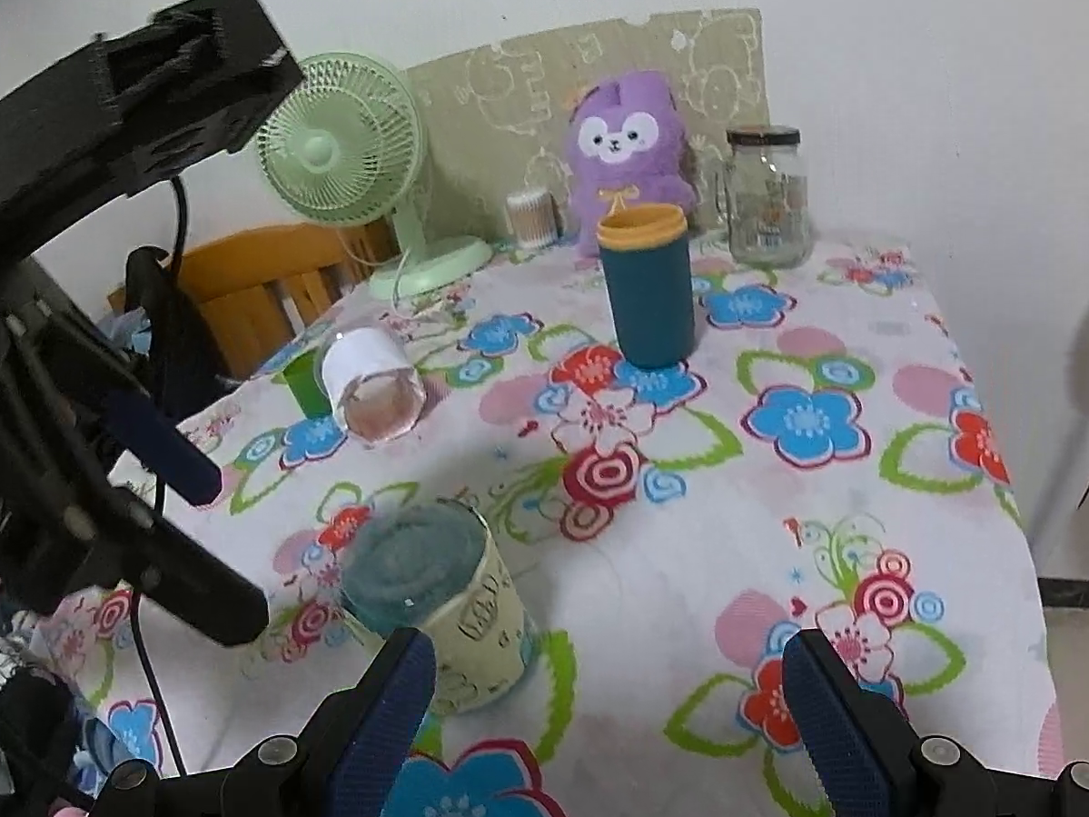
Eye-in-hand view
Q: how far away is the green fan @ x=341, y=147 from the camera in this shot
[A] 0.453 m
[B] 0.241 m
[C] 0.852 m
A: A
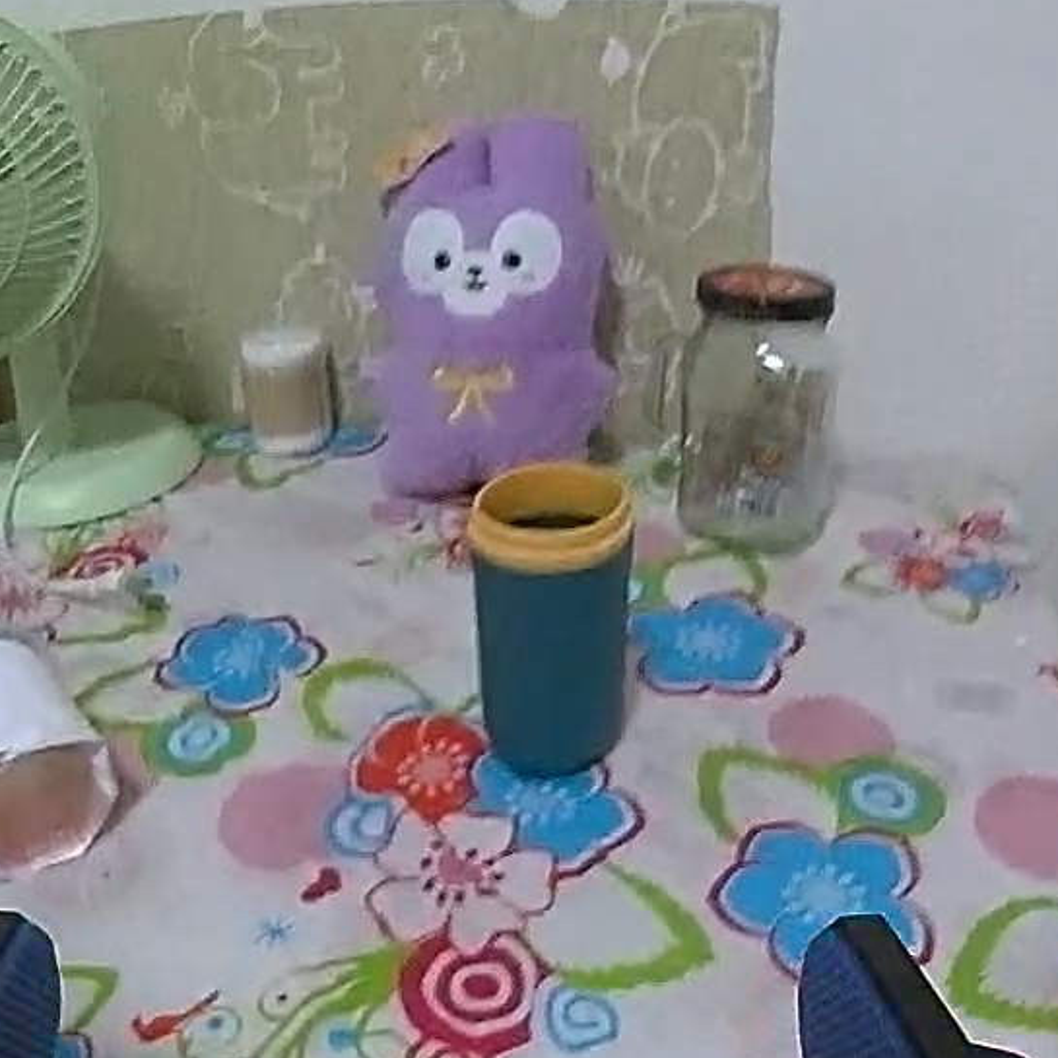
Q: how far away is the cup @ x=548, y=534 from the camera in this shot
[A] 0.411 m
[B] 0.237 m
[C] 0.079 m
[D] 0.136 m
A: A
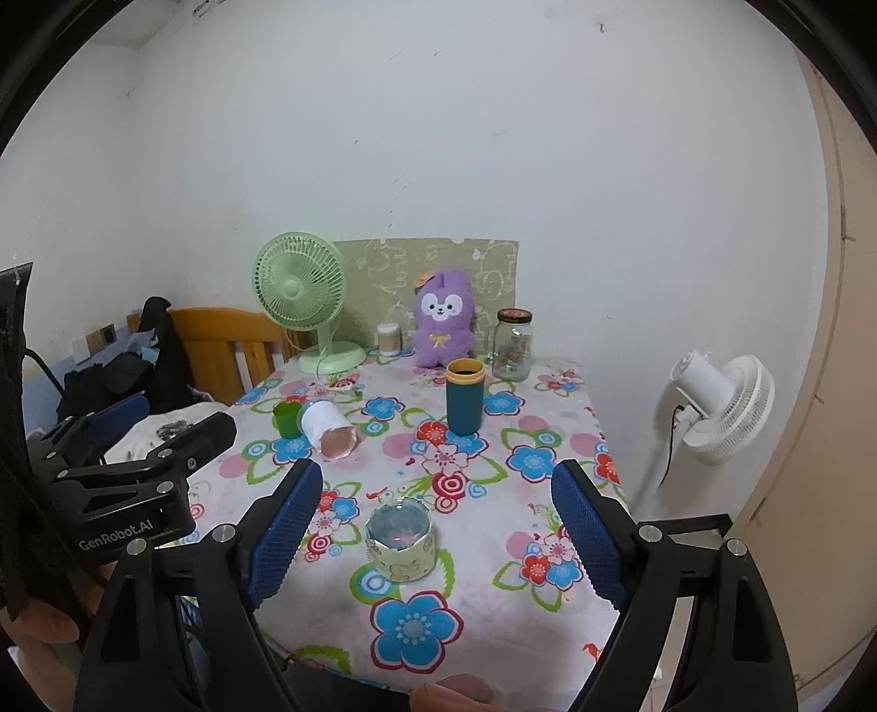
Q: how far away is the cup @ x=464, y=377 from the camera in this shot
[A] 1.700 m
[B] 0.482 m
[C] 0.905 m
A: B
